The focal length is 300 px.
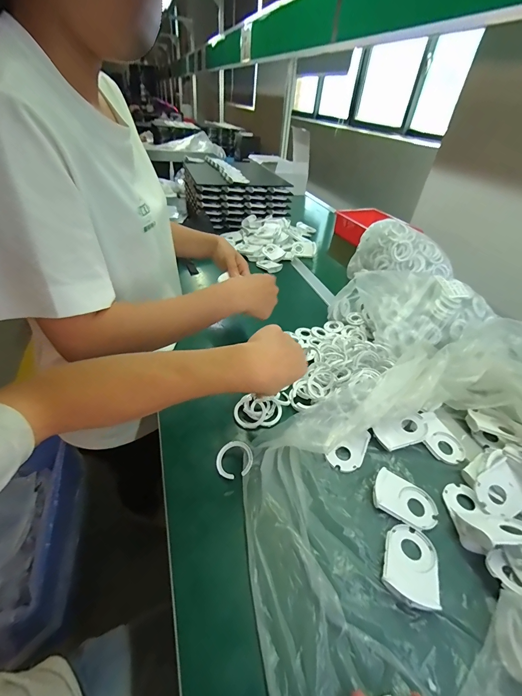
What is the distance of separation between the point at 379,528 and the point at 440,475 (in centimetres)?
14.1

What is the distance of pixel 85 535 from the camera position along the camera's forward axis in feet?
3.17

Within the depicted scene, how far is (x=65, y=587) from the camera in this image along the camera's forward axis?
88.4 centimetres

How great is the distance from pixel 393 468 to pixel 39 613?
3.418 feet

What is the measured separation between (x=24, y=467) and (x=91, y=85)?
1.21 meters

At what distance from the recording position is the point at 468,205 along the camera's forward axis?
60.19 inches

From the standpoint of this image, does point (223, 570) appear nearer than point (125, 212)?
Yes

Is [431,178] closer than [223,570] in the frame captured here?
No

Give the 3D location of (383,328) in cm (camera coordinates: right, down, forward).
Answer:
(25.4, -4.1, 62.9)

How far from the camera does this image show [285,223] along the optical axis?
116.8 centimetres

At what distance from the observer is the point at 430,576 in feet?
1.13

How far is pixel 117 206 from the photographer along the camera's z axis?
16.83 inches

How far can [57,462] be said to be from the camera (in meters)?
1.04

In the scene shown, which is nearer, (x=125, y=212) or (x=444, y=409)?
(x=125, y=212)

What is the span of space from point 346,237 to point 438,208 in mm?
710

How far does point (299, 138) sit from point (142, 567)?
212.1cm

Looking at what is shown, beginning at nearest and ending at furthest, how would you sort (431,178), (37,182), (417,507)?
(37,182), (417,507), (431,178)

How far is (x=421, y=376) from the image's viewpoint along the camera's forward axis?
1.650 ft

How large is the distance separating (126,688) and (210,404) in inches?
14.53

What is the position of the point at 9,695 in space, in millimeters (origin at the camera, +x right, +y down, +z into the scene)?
(-284, 392, 343)

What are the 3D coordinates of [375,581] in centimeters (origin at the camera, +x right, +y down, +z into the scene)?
(12.6, 25.7, 33.6)

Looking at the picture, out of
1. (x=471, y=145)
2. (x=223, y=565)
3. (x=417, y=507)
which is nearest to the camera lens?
(x=223, y=565)

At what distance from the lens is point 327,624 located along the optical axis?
11.86 inches
